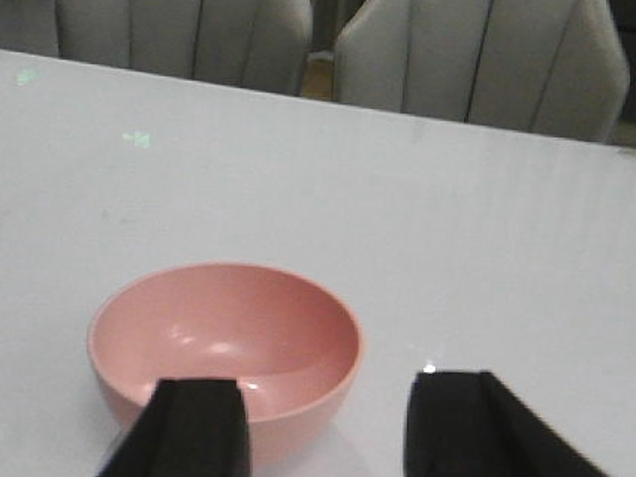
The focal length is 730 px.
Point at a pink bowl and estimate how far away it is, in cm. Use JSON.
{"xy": [256, 326], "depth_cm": 42.5}
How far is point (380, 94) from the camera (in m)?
1.292
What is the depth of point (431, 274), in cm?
55.7
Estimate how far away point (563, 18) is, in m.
1.242
